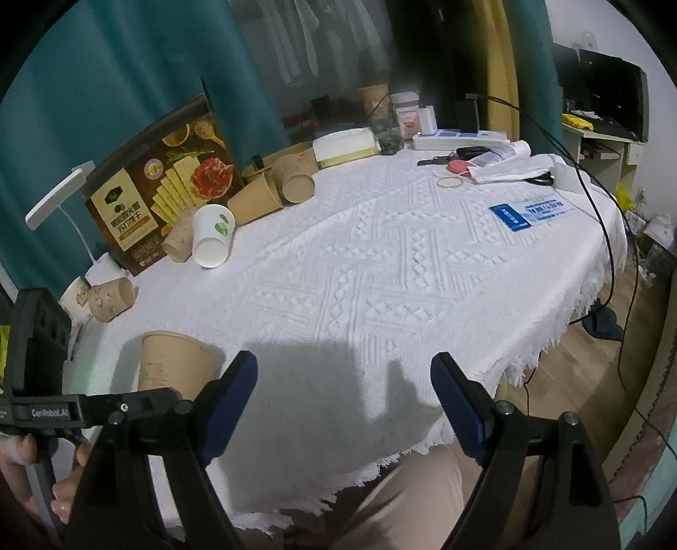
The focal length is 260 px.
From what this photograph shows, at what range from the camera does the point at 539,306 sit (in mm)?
165

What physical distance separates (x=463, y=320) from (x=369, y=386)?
0.09 meters

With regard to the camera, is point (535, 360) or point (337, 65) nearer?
point (535, 360)

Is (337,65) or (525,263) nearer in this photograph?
(525,263)

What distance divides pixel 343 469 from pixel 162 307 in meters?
0.34

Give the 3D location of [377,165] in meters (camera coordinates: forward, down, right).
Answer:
(0.447, -0.219, 0.065)

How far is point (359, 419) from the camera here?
15.2cm

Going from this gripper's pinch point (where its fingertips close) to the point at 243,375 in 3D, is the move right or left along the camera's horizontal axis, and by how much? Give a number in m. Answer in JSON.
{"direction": "left", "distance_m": 0.043}

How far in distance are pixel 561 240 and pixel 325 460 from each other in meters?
0.29

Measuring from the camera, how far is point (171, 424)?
0.197 ft

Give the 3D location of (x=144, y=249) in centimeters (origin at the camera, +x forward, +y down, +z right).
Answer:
(42.9, -7.1, -42.2)

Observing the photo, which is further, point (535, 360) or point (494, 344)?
point (535, 360)

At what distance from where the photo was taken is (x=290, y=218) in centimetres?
38.2

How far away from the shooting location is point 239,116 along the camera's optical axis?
17.49 inches

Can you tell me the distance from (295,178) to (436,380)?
36.8cm

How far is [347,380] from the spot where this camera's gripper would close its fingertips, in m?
0.06

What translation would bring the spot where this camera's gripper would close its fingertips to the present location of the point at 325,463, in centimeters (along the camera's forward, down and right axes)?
(0.7, 7.7, -1.2)

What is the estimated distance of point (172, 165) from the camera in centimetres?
37.1

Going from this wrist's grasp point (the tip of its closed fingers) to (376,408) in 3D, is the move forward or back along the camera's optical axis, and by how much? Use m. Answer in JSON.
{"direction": "forward", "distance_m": 0.026}

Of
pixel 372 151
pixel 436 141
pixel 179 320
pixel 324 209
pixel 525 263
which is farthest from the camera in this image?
pixel 372 151

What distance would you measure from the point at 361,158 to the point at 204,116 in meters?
0.32

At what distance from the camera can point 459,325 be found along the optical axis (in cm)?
17.9

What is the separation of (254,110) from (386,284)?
0.49m

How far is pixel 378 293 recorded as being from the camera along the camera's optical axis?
0.23 metres

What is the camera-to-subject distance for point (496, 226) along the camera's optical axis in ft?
0.79

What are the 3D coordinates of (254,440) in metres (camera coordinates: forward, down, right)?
(0.156, 0.114, -0.065)

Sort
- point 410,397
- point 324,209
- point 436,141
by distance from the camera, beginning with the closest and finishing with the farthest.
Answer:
point 410,397
point 324,209
point 436,141
